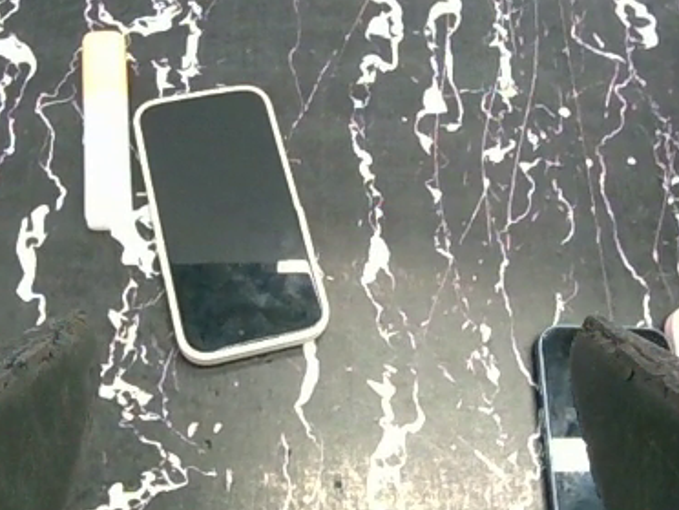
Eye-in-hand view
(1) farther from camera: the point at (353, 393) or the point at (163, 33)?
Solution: point at (163, 33)
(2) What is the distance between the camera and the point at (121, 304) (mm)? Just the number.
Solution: 394
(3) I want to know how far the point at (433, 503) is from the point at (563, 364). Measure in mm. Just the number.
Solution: 95
